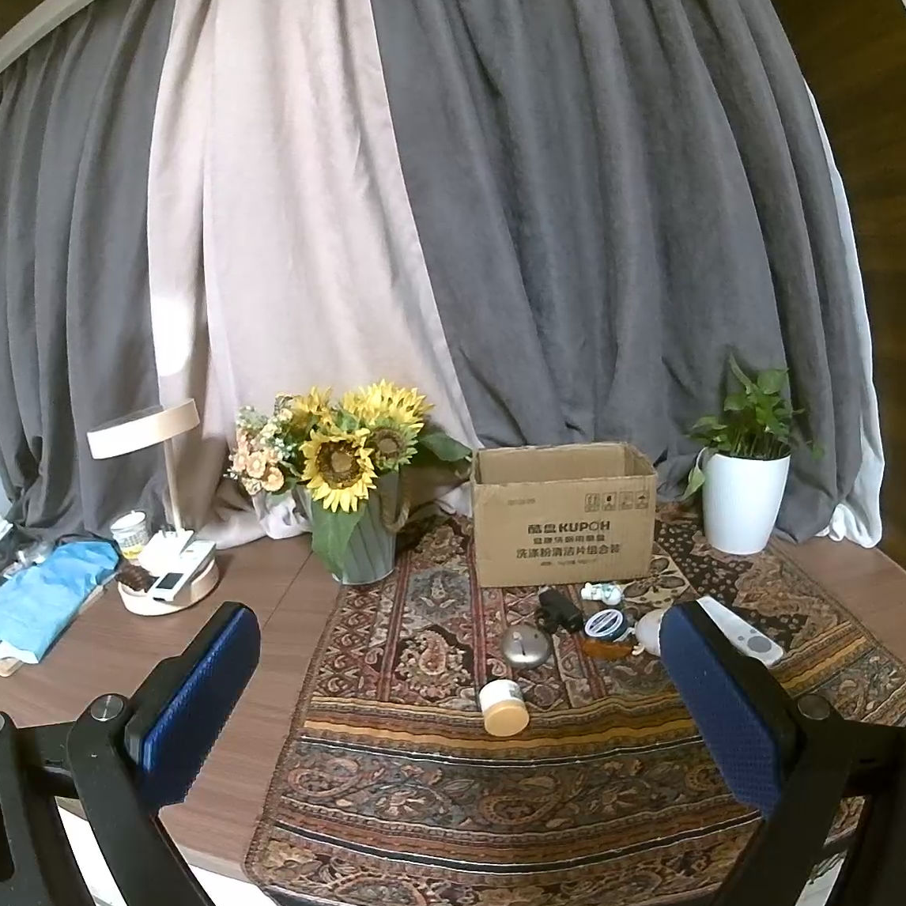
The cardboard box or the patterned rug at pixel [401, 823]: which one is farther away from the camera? cardboard box
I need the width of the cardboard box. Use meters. 0.222
